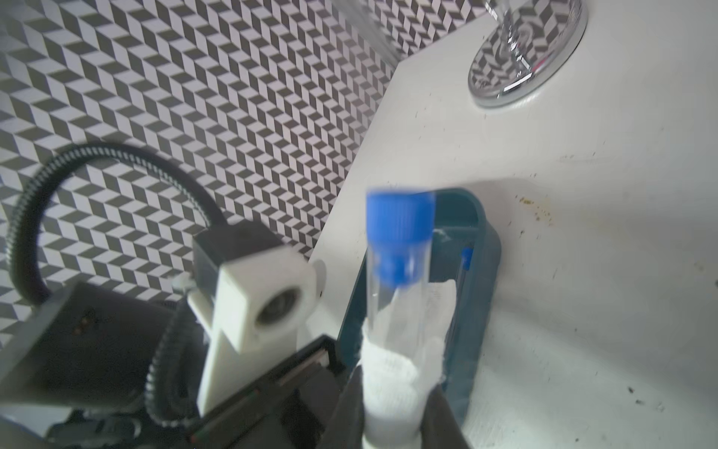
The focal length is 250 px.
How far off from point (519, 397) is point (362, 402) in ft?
0.649

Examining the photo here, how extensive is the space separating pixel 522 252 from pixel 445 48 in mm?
473

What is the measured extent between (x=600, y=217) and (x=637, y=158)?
54 mm

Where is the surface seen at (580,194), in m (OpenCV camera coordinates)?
(0.188, -0.034, 0.230)

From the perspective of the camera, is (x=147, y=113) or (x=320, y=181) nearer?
(x=147, y=113)

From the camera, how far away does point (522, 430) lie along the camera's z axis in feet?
0.645

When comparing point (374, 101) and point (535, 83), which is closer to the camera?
point (535, 83)

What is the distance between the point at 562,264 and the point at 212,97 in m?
0.624

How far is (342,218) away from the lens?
0.559 metres

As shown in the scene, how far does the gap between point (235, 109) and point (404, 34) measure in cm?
42.4

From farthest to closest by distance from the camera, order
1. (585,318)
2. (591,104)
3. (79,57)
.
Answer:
(79,57) → (591,104) → (585,318)

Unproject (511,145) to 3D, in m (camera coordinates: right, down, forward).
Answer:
(0.166, -0.101, 0.307)

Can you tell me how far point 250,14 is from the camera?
19.78 inches

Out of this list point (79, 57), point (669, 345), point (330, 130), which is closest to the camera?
point (669, 345)

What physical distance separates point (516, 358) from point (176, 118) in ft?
2.093

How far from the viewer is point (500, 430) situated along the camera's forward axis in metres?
0.207

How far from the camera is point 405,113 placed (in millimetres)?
536

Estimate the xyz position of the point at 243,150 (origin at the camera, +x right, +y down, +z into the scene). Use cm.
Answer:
(-28.7, -17.0, 54.3)

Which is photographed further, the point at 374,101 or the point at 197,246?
the point at 374,101

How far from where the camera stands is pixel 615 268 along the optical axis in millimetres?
192

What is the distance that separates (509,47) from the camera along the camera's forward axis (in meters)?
0.335

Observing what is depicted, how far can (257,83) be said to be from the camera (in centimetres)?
53.2

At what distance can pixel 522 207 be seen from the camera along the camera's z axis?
0.874ft
